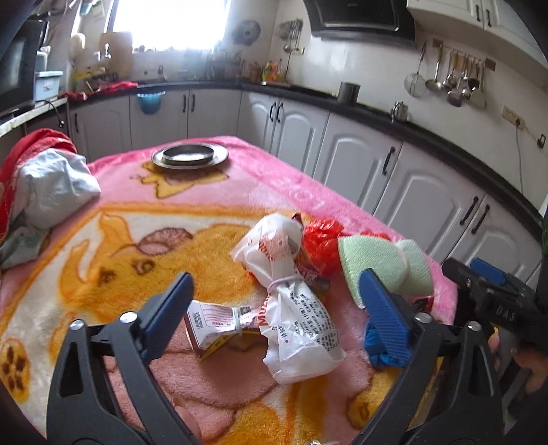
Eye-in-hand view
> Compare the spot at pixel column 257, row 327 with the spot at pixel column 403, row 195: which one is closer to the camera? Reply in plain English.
The spot at pixel column 257, row 327, by the look of it.
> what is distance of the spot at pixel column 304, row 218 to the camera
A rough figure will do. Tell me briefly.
Roughly 36 centimeters.
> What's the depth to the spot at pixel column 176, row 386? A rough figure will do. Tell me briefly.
Estimated at 12 centimeters.
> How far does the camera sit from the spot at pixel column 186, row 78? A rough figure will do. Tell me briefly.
Maybe 139 centimeters.
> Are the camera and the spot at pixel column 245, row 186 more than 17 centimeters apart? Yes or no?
Yes
